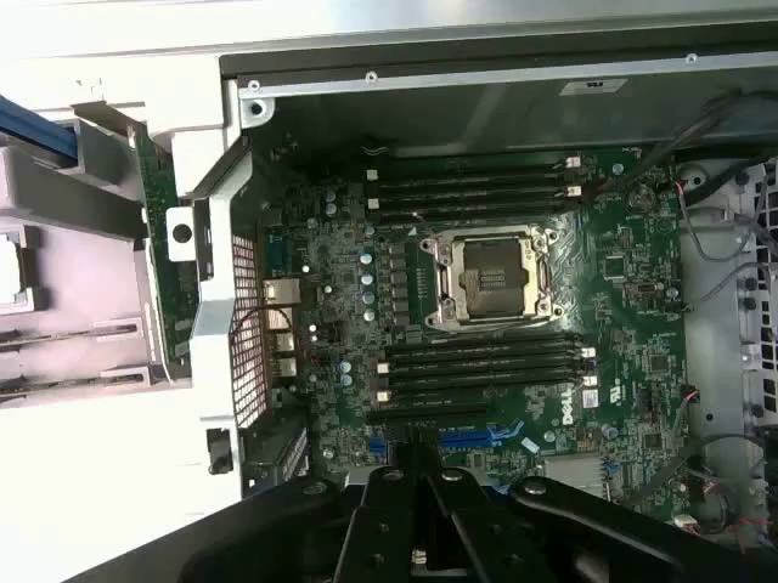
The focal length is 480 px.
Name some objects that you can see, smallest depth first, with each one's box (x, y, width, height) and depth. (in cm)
- black cable: [594, 90, 184, 108]; 26.6 cm
- green circuit board: [131, 125, 68, 247]; 30.9 cm
- black RAM slot: [377, 200, 200, 25]; 35.1 cm
- black RAM slot: [371, 197, 195, 20]; 35.1 cm
- blue PCIe slot: [368, 421, 156, 34]; 35.1 cm
- silver CPU socket: [419, 225, 144, 108]; 35.2 cm
- black RAM slot: [382, 353, 194, 31]; 35.2 cm
- black RAM slot: [366, 402, 125, 23]; 35.2 cm
- black cable: [625, 434, 137, 74]; 35.3 cm
- green circuit board: [266, 148, 420, 354]; 35.3 cm
- black RAM slot: [388, 367, 193, 27]; 35.3 cm
- black RAM slot: [385, 332, 199, 25]; 35.4 cm
- black RAM slot: [387, 343, 193, 24]; 35.4 cm
- black cable: [698, 482, 41, 54]; 35.8 cm
- black cable: [684, 148, 94, 58]; 36.7 cm

